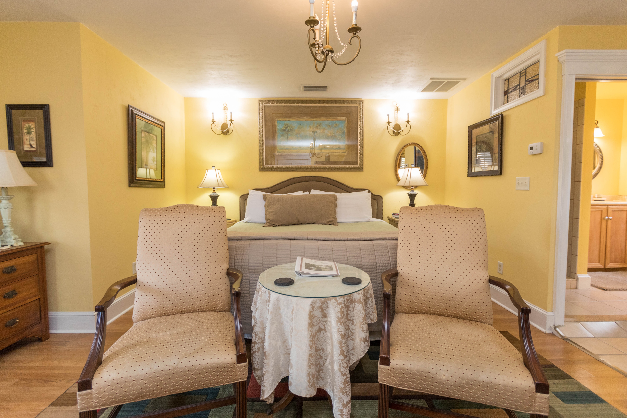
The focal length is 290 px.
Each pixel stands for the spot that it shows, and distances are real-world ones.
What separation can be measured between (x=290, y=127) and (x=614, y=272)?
190 inches

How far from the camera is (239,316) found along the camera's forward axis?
1.45m

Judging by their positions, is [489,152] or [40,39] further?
[489,152]

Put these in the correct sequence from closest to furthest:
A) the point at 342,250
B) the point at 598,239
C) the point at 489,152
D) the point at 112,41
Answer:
1. the point at 342,250
2. the point at 112,41
3. the point at 489,152
4. the point at 598,239

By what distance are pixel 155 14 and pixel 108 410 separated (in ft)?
8.60

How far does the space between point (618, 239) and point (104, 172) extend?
6082mm

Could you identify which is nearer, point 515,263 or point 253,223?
point 515,263

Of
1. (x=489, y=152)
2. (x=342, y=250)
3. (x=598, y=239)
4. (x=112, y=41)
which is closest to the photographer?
(x=342, y=250)

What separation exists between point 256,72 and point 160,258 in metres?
2.46

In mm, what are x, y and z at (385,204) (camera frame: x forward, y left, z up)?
(4387, -1078, 60)

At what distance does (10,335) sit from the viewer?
6.66ft

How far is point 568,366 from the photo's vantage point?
1950 millimetres

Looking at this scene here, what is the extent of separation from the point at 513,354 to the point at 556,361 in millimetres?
1149

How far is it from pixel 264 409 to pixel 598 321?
2957 mm

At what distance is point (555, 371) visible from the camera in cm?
189

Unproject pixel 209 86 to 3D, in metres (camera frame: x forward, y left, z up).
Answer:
(3.78, 1.34, 1.58)

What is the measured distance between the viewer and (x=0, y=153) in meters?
2.04

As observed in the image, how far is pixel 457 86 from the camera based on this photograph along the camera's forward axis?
3.81m

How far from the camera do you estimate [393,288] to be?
1833mm

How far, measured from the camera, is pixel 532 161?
2.62m

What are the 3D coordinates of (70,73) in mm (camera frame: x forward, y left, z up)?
(2330, 1941, 1078)

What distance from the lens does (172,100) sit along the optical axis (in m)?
3.91

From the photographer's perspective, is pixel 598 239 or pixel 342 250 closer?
pixel 342 250
